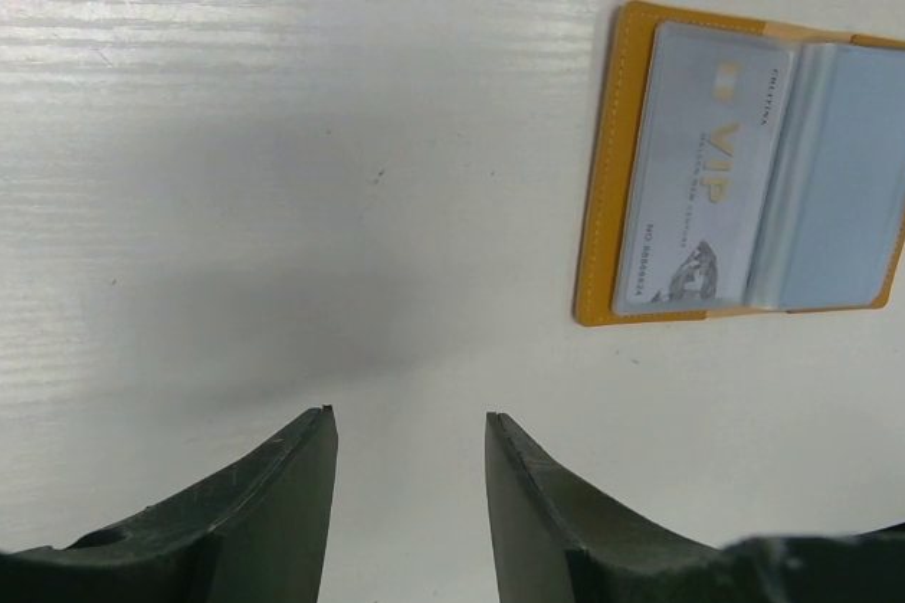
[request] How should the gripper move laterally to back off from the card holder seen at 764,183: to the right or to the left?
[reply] Left
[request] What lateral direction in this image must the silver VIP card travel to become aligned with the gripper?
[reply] Left
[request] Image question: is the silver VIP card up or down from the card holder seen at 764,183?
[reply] Up
